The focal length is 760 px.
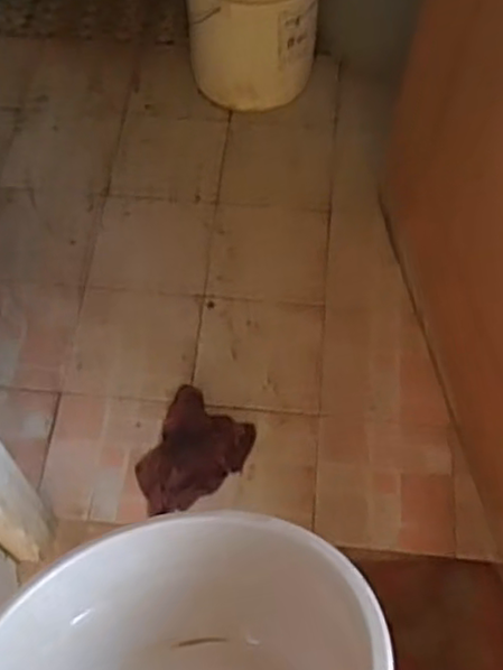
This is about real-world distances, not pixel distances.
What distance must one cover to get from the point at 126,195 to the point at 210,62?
0.34 m

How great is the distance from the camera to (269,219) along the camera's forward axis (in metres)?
1.65

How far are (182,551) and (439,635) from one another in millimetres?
656

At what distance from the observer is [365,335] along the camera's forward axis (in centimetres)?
148.7

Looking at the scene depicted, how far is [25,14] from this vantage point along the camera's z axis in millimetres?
1996

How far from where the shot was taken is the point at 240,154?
69.13 inches

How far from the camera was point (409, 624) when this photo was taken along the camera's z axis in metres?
1.22

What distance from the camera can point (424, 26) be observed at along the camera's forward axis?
1.29m

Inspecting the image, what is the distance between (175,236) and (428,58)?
0.62m

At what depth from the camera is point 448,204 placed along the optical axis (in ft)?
4.09

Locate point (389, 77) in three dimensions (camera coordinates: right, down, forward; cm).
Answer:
(32.0, -59.2, 183.3)

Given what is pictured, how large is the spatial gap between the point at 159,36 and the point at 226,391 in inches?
41.13

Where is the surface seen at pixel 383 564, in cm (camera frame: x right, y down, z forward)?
(22.6, 39.5, 127.2)

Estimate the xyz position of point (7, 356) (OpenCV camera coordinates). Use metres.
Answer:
(-0.479, 0.047, 1.474)

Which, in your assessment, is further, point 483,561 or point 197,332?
point 197,332

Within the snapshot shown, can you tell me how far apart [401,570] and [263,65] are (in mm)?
1101

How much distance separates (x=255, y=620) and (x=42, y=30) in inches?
67.30

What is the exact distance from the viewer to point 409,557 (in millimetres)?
1269

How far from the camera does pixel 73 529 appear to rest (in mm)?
1306
